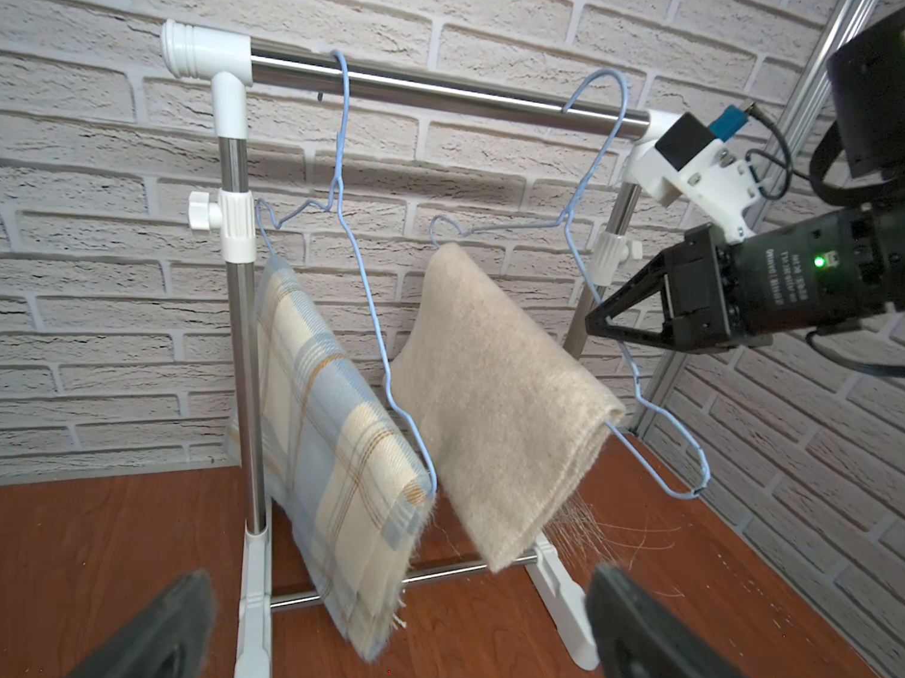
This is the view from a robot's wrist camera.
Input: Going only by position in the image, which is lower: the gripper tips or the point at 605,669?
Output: the point at 605,669
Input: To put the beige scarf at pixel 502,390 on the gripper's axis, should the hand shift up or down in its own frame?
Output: down
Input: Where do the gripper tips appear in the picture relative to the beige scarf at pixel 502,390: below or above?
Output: below
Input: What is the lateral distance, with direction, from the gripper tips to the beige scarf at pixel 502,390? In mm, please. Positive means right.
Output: +81
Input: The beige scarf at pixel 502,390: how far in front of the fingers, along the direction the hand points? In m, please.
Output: 0.218
